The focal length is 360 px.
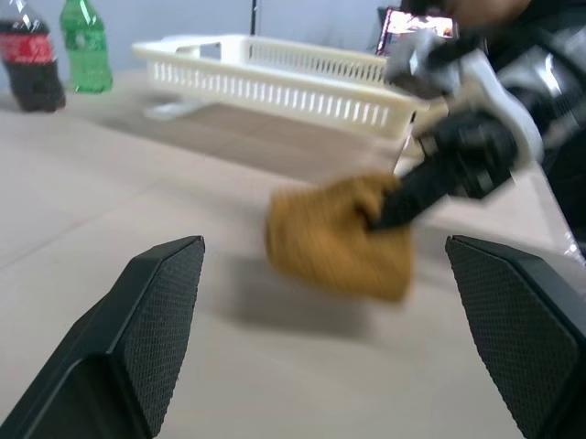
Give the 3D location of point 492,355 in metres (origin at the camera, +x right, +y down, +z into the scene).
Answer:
(0.044, 0.029, 0.079)

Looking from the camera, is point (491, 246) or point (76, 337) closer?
point (76, 337)

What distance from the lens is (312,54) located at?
0.558 metres

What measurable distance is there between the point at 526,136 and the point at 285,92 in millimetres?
236

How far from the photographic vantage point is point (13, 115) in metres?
0.474

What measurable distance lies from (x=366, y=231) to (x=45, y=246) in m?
0.231

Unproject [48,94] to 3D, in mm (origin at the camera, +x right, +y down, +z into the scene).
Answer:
(-330, -173, 473)

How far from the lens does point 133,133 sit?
459 millimetres

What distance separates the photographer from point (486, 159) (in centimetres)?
20.5

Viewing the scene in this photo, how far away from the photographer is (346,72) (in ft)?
1.796

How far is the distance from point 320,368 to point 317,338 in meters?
0.020

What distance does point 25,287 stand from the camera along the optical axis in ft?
0.737

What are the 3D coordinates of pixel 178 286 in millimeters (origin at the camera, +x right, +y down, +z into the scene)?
(-26, 15, 81)

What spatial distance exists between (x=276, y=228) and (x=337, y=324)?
0.070 metres

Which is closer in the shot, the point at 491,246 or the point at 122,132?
the point at 491,246

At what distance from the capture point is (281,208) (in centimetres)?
21.7

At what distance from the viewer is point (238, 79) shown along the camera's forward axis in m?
0.379

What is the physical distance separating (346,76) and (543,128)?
15.04 inches

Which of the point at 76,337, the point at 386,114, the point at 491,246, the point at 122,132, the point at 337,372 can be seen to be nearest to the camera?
the point at 76,337

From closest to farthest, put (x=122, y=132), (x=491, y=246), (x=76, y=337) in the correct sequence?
(x=76, y=337) < (x=491, y=246) < (x=122, y=132)

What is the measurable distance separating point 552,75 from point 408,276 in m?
0.148

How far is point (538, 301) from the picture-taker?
2.54 inches

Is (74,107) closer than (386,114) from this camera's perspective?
No
